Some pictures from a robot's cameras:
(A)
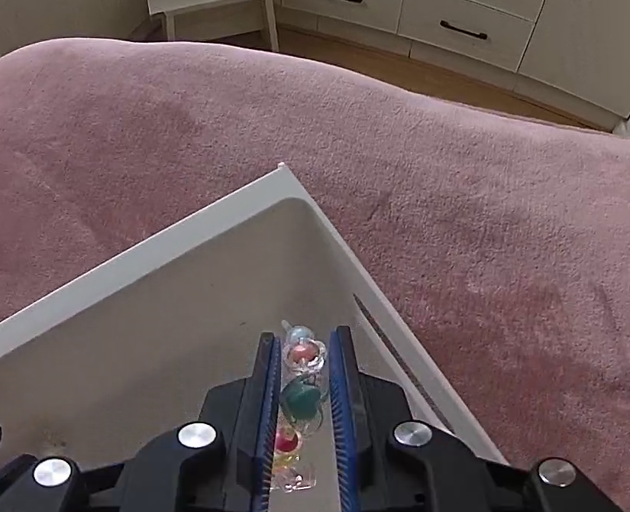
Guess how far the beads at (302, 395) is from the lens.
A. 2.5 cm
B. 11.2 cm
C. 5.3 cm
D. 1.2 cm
B
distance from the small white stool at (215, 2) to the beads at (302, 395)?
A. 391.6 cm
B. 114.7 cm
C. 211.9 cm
B
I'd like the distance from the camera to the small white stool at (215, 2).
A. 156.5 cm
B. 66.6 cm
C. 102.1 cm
C
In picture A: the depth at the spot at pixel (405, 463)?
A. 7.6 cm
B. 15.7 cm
A
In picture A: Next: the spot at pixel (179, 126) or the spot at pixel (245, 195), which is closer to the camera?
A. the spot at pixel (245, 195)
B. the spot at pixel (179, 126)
A
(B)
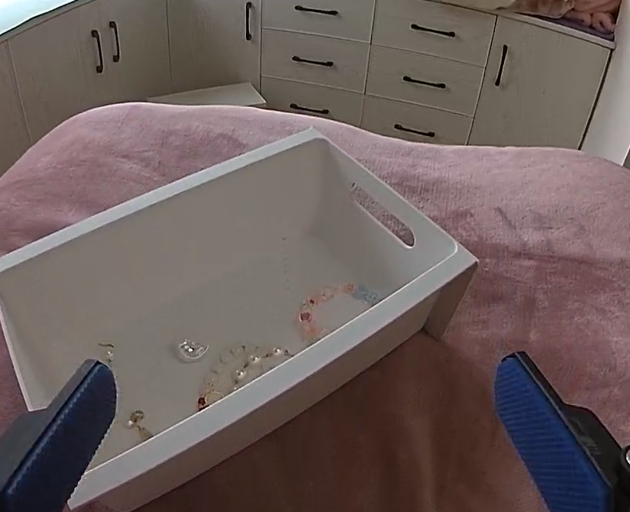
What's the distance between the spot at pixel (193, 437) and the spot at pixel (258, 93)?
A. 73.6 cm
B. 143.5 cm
B
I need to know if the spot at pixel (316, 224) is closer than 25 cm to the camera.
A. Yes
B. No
B
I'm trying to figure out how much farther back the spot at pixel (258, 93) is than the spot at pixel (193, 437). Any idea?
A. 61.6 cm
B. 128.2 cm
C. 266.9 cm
B
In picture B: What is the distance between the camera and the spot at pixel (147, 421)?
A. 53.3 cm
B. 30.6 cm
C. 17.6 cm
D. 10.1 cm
B
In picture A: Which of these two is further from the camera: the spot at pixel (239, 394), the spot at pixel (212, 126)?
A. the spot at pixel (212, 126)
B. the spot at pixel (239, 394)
A
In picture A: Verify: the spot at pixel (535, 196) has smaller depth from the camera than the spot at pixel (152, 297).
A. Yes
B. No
B
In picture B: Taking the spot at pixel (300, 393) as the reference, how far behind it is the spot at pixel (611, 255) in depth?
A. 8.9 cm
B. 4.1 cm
A
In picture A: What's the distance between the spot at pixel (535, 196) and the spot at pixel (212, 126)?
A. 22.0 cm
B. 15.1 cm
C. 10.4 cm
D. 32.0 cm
A
